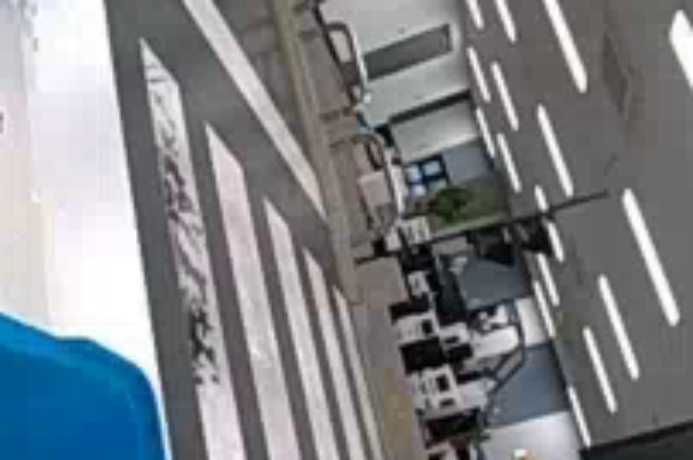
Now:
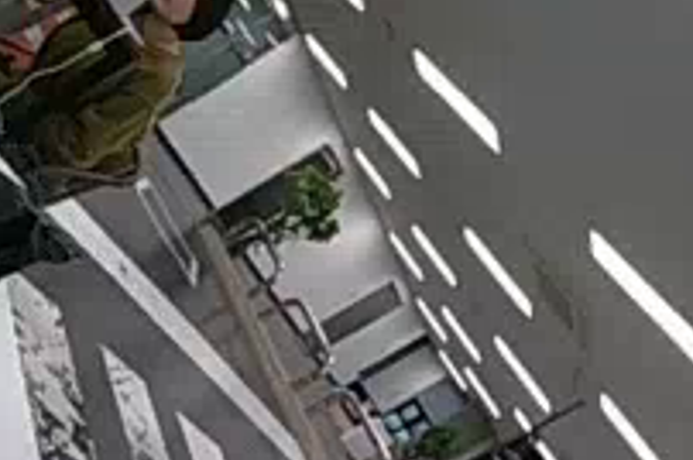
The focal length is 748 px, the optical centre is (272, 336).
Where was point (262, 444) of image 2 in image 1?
[281, 171]
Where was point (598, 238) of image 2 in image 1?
[682, 21]
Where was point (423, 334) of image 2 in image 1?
[466, 88]
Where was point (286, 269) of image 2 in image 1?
out of view
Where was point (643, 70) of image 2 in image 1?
out of view
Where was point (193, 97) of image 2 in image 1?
out of view
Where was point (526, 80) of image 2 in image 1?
out of view
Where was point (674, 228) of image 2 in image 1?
out of view
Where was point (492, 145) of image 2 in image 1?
out of view
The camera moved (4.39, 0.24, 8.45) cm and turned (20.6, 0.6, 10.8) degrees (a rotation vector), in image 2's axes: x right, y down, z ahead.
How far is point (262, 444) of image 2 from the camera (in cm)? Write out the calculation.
In image 1: (281, 171)
Lens distortion: small
Without the rotation = (281, 171) rotated by (-20.6, -0.6, -10.8) degrees = (268, 444)
Disparity in x = 268 − 262 = 6 px, too small to triangulate
Depth by eye ≈ 572.9 cm
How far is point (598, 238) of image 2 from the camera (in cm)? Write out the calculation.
In image 1: (682, 21)
Lens distortion: small
Without the rotation = (682, 21) rotated by (-20.6, -0.6, -10.8) degrees = (599, 244)
Disparity in y = 244 − 238 = 6 px, too small to triangulate
Depth by eye ≈ 463.9 cm
